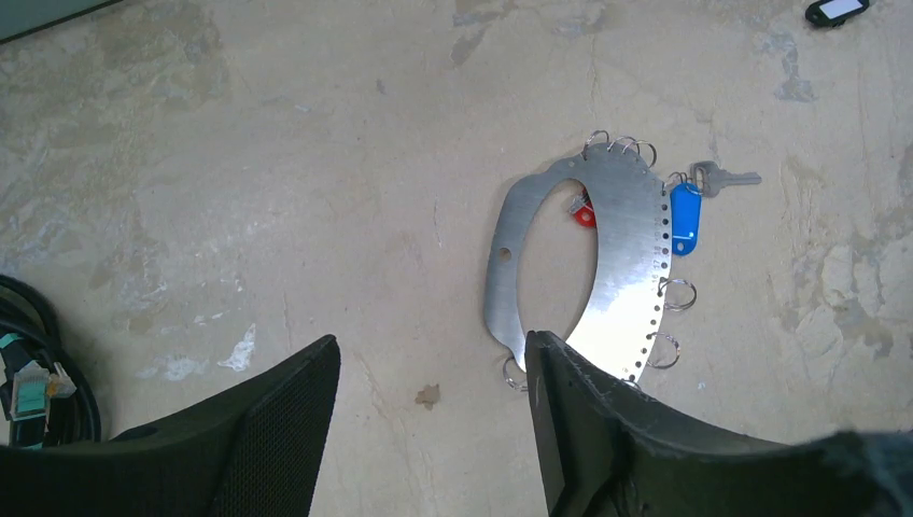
Direction to move the gripper sideways, away from the small silver key @ x=714, y=178: left.
Horizontally, the blue-tagged key @ x=686, y=193 falls on this side of the gripper in the photo: right
